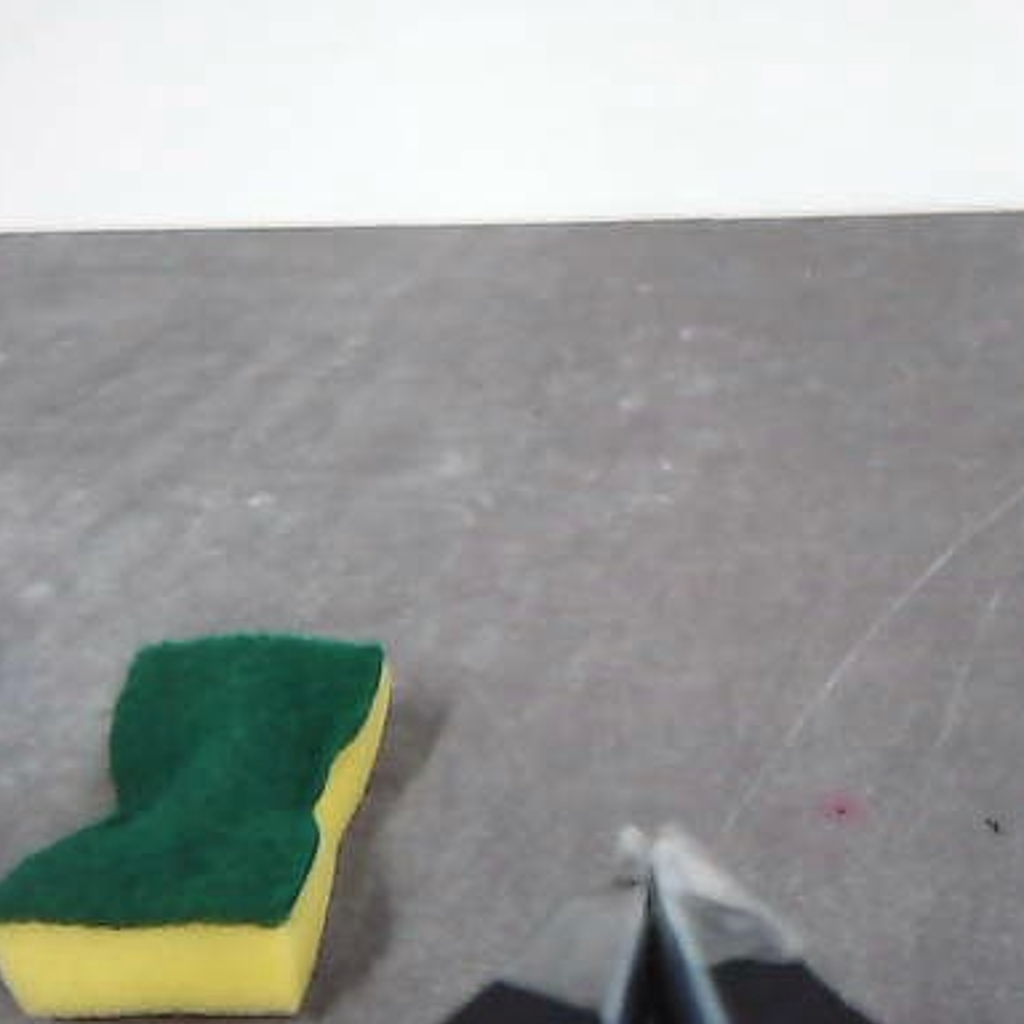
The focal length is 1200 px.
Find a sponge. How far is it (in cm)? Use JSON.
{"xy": [185, 905], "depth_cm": 25.1}
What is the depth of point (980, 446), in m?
0.477
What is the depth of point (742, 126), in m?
0.738
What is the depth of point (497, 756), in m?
0.337
